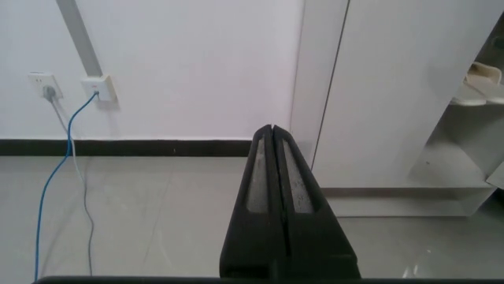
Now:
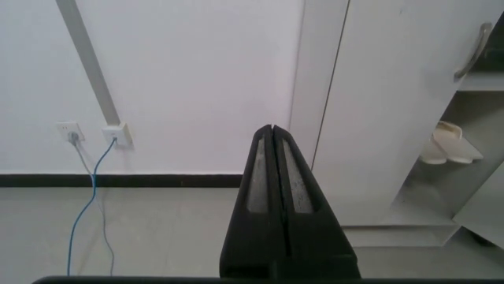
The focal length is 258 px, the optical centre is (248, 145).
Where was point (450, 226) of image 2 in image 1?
[483, 189]
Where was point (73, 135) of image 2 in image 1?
[49, 89]
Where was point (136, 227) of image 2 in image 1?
[121, 196]
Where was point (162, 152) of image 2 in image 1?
[151, 112]
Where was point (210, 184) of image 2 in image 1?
[206, 152]
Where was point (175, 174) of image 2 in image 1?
[166, 140]
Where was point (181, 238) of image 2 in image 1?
[171, 208]
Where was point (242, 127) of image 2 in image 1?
[241, 80]
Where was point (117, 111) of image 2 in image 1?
[99, 61]
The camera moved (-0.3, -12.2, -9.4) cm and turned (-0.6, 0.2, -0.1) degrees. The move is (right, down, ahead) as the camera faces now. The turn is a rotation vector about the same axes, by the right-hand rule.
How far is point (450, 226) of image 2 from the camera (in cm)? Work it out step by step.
In image 1: (483, 189)
Lens distortion: too large to triangulate
Depth by eye ≈ 70.9 cm
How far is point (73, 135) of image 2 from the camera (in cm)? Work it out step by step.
In image 1: (49, 89)
Lens distortion: small
Without the rotation = (49, 89) rotated by (0.6, -0.2, 0.1) degrees = (47, 86)
Parallax in y = 86 − 135 = -49 px
Pixels from centre = 86 − 145 = -59 px
Depth = (focal length × move down − pixels from centre × move ahead) ÷ parallax = (258 × (-12.2) − (-59) × (-9.4)) ÷ (-49) = (-3147.6 − 554.6) ÷ (-49) = -3702.2 ÷ (-49) = 75.6 cm
